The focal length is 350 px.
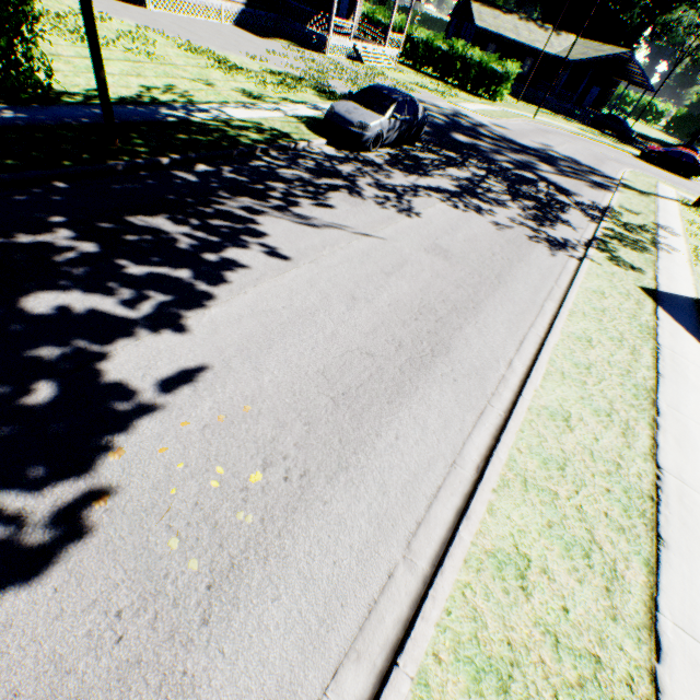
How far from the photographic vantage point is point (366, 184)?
10.2 metres

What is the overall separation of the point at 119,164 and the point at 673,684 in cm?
1115

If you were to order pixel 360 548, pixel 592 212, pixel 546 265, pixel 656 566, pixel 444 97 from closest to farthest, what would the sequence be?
pixel 360 548
pixel 656 566
pixel 546 265
pixel 592 212
pixel 444 97

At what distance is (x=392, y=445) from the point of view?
442 centimetres

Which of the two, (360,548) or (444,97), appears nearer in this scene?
(360,548)

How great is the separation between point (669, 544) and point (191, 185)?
1007cm

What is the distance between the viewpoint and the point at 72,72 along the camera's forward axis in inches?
406

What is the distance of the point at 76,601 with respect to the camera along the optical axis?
272 cm

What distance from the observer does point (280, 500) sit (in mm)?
3623

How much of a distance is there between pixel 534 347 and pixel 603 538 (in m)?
3.50

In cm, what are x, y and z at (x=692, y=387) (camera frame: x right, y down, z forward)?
(686, 75, 700)

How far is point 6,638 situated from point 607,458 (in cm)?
671

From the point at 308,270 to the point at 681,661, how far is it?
269 inches

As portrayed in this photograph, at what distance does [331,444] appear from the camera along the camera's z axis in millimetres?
4207

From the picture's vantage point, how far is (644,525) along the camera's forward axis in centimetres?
444

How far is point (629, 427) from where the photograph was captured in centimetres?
566

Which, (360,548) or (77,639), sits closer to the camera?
(77,639)

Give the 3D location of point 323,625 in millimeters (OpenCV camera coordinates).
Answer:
(-231, 2375, 3021)

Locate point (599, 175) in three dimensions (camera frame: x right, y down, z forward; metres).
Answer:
(14.83, -10.35, 20.77)

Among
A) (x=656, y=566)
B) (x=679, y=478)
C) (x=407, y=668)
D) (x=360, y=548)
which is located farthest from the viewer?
(x=679, y=478)

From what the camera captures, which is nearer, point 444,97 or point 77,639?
point 77,639

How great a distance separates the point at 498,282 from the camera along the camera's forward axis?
816 centimetres

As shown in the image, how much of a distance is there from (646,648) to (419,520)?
96.2 inches
